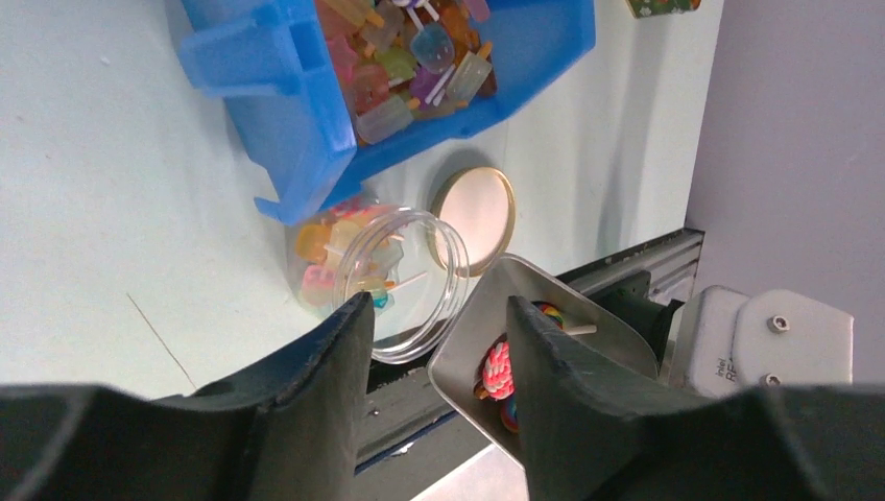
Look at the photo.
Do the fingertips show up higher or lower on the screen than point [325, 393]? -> In the shot, the fingertips appear higher than point [325, 393].
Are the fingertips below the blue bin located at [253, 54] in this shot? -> Yes.
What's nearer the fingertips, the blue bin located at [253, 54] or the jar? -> Closest is the blue bin.
